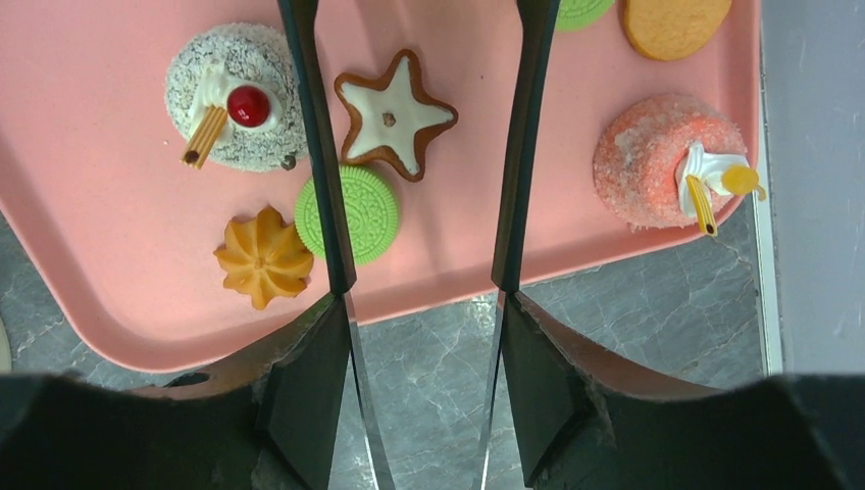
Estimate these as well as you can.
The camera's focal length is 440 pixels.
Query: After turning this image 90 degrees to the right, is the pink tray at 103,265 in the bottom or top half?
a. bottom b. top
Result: b
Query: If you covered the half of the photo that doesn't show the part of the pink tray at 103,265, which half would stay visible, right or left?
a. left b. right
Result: a
